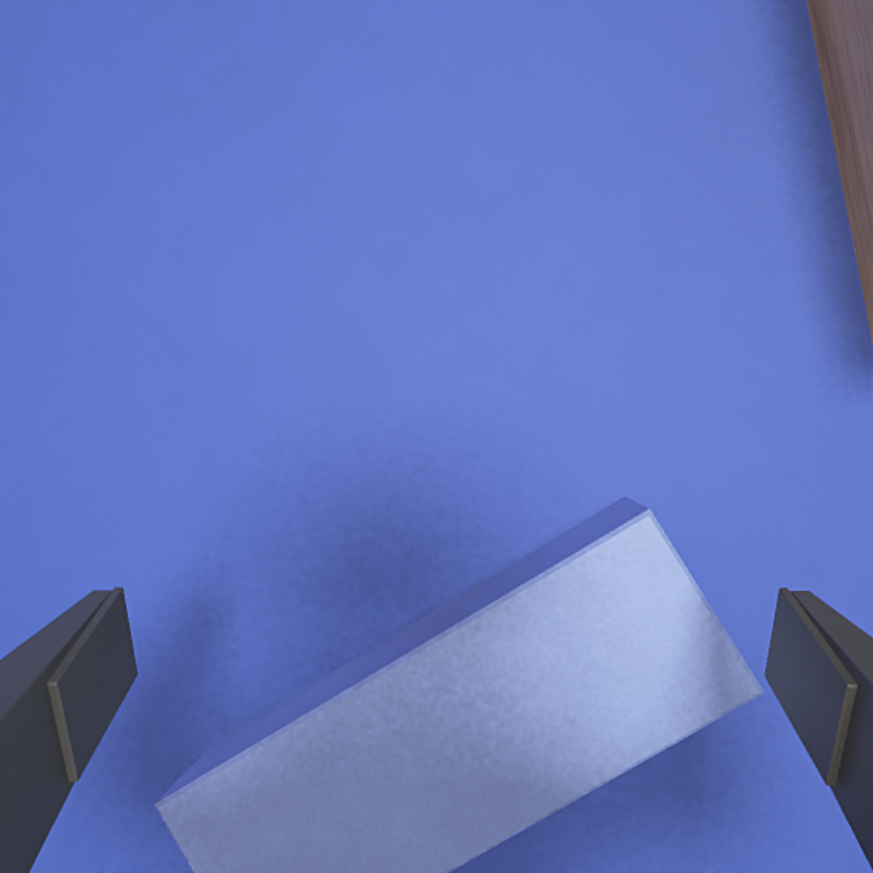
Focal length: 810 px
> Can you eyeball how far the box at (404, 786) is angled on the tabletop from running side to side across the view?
32 degrees
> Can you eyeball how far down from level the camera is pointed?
85 degrees
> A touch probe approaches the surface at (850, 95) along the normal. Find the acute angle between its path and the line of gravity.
90 degrees
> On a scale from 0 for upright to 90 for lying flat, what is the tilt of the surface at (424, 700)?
90 degrees
